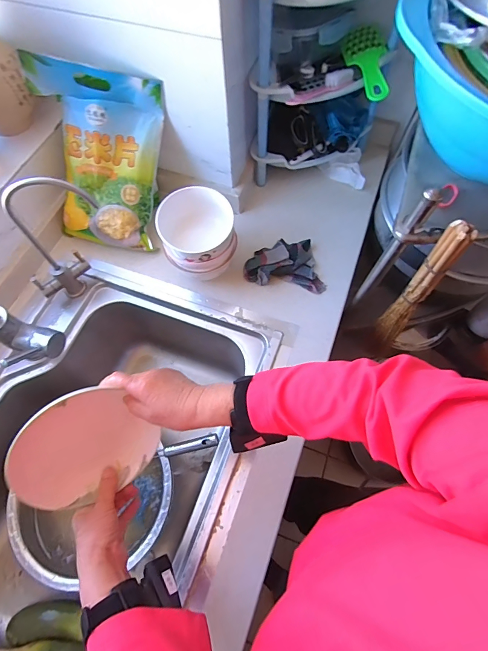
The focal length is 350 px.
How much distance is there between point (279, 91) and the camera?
0.559 metres

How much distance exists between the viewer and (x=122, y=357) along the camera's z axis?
0.774 meters

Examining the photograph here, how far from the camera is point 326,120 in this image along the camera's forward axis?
67.2cm

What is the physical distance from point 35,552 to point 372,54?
1.015 meters

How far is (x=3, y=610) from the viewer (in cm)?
61.8

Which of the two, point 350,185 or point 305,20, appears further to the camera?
point 350,185

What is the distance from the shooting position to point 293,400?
1.138 ft

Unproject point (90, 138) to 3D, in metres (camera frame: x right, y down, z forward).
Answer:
(-0.260, -0.317, 0.585)

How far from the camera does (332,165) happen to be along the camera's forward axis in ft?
2.402

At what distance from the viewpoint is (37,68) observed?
544mm

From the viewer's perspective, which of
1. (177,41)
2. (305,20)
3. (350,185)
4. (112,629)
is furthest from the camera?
(350,185)

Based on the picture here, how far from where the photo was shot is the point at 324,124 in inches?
26.62

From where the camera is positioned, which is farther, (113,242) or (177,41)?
(113,242)

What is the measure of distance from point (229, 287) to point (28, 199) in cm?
38.8

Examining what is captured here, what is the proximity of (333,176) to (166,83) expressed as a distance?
369mm

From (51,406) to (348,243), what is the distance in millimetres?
570

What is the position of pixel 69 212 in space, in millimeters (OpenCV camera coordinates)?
(-329, -213, 652)

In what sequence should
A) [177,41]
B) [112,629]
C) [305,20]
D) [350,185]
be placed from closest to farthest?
[112,629]
[177,41]
[305,20]
[350,185]

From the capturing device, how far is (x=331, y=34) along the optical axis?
21.55 inches

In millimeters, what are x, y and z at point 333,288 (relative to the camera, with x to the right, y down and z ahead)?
(163, -68, 632)

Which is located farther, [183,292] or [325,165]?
[325,165]

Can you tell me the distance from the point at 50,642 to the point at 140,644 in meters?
0.413

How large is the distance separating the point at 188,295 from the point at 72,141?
0.328 meters
